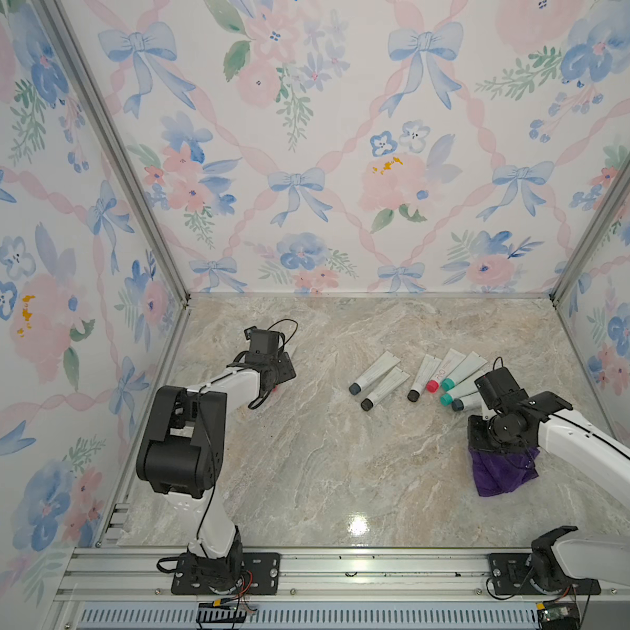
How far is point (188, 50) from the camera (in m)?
0.772
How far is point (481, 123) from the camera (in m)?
0.874
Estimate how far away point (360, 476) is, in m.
0.877
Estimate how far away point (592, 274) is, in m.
1.106
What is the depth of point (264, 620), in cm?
71.4
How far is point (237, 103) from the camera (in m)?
0.839
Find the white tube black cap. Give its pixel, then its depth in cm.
(414, 394), 98.7 cm
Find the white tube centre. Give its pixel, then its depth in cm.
(388, 361), 107.5 cm
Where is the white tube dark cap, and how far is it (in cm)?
(397, 377), 103.5 cm
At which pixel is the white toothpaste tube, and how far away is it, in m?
(473, 360), 1.071 m
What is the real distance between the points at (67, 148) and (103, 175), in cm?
11.6
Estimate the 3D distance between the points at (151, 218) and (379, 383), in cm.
73.7
